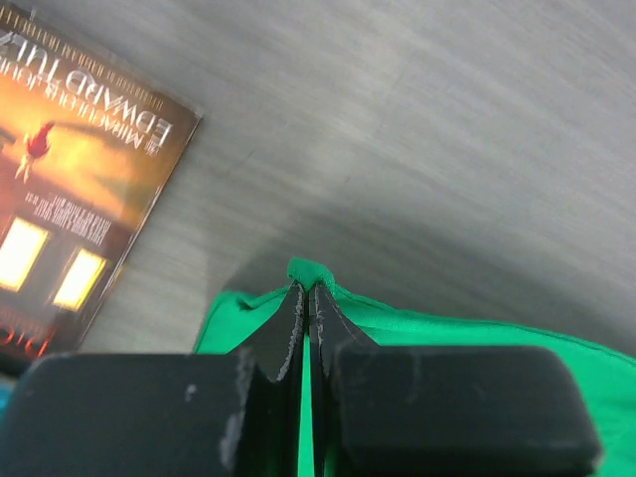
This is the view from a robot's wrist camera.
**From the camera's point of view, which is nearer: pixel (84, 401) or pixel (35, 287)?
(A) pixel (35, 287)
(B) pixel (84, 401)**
(B) pixel (84, 401)

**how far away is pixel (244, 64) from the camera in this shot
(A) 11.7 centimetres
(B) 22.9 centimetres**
(B) 22.9 centimetres

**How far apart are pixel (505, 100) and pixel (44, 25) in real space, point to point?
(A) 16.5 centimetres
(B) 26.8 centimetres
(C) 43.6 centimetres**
(B) 26.8 centimetres

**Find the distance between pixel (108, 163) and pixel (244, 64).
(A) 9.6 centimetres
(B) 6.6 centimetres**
(A) 9.6 centimetres

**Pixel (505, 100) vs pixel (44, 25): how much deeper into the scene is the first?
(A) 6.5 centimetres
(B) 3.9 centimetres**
(A) 6.5 centimetres

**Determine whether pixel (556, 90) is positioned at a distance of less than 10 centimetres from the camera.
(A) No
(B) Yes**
(A) No

